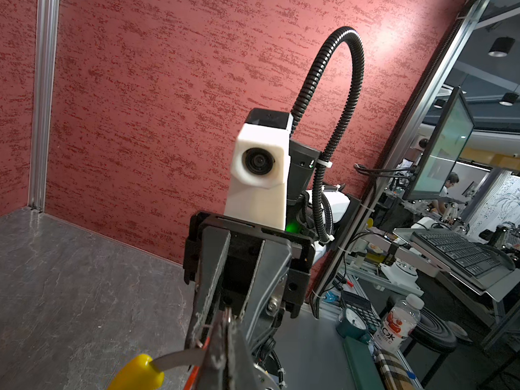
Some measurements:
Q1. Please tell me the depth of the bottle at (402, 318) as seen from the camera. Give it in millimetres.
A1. 696 mm

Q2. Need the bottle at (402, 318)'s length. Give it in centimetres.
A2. 18.1 cm

